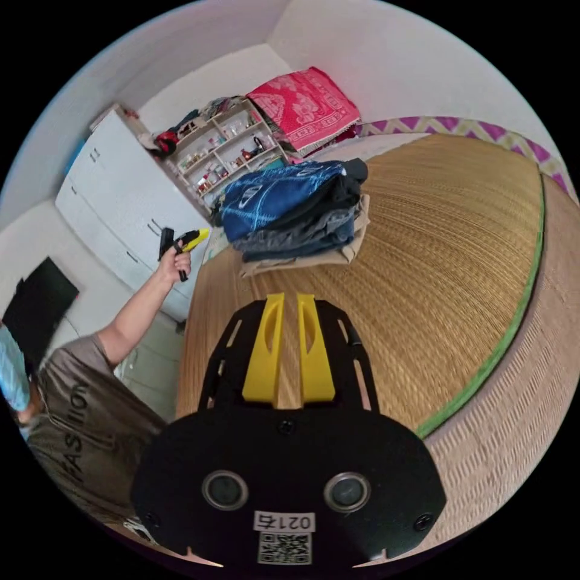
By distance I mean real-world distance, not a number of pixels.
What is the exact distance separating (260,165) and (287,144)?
479mm

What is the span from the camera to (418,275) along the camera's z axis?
0.847 feet

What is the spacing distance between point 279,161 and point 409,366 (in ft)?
7.818

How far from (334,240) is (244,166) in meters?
2.119

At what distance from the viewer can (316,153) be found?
4.830 ft

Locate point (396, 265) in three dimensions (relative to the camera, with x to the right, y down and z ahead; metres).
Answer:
(0.202, -0.060, 0.295)

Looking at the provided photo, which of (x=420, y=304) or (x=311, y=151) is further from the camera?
(x=311, y=151)

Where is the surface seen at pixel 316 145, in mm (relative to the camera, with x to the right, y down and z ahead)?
(256, -1628, 1406)

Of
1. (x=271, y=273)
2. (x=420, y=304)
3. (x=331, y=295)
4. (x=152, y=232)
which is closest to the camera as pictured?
(x=420, y=304)

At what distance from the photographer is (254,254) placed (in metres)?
0.496

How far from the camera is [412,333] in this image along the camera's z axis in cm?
21.4

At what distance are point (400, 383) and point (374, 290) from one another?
165 mm

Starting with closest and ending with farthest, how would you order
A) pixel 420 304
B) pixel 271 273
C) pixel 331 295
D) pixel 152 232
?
pixel 420 304
pixel 331 295
pixel 271 273
pixel 152 232

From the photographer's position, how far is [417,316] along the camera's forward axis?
22.3 centimetres

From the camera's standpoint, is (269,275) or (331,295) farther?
(269,275)

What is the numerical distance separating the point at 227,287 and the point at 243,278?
75 millimetres

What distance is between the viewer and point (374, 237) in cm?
36.6

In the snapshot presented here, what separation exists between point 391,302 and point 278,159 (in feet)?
7.492

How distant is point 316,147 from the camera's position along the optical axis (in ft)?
4.681

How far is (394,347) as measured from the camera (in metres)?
0.218

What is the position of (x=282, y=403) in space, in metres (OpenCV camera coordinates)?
(-0.017, 0.173, 0.245)

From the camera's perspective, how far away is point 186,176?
1.590 m

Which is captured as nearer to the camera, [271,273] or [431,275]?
[431,275]
